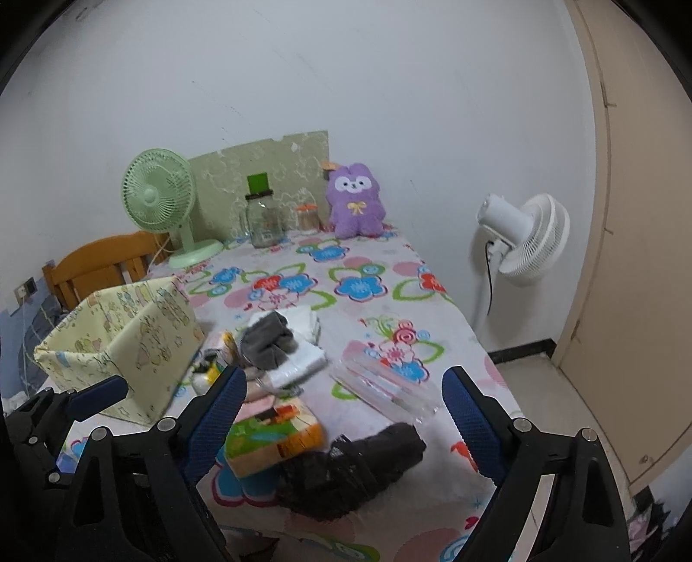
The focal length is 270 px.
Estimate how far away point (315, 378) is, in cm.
25.8
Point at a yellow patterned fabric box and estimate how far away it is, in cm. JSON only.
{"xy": [129, 337], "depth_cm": 18.4}
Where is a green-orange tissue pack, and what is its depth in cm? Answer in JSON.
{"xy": [274, 437], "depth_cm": 15.9}
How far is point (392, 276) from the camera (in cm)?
43.8
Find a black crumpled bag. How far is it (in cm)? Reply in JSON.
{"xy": [350, 463], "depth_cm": 13.7}
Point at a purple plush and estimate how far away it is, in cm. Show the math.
Position in the image: (355, 200)
Opposite edges: (328, 206), (380, 197)
Size in the image = sqrt((380 - 328)**2 + (206 - 197)**2) = 53 px
Actual size ~ 13.2 cm
Depth = focal length * actual size / size in the image = 270 * 13.2 / 53 = 67.2 cm
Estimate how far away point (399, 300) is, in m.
0.371
